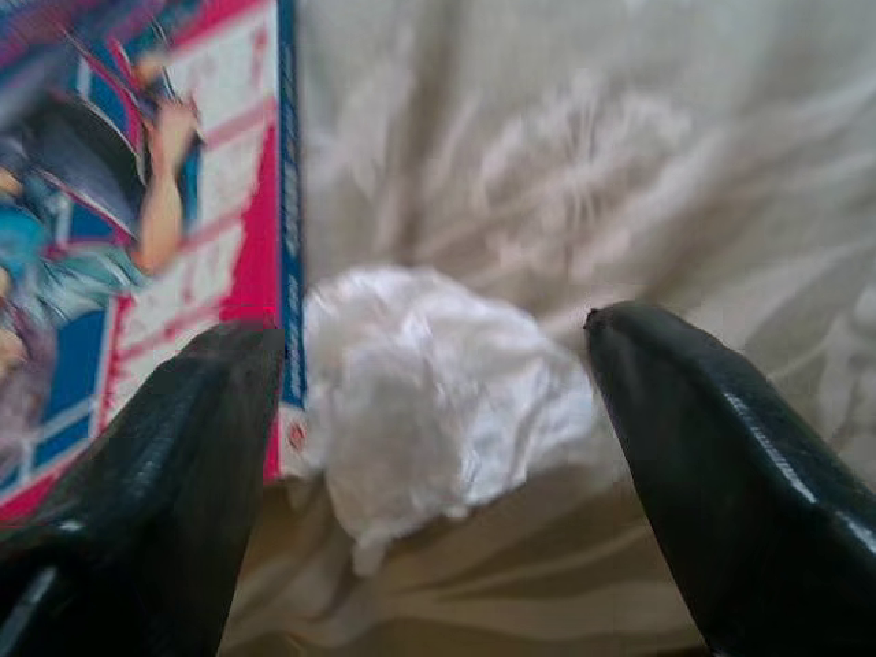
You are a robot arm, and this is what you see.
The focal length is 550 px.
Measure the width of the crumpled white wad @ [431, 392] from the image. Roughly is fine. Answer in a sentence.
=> The width across the crumpled white wad @ [431, 392] works out to 0.06m.
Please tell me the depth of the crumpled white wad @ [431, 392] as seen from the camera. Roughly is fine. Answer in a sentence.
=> From the viewpoint of this photo, the crumpled white wad @ [431, 392] is 0.12m away.
